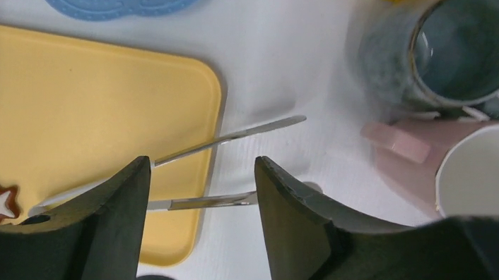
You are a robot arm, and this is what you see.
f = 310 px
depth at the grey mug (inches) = 11.1
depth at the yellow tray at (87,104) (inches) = 12.3
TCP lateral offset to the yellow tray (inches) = 4.7 left
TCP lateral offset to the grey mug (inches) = 8.4 right
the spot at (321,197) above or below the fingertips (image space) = below
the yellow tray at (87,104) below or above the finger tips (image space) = above
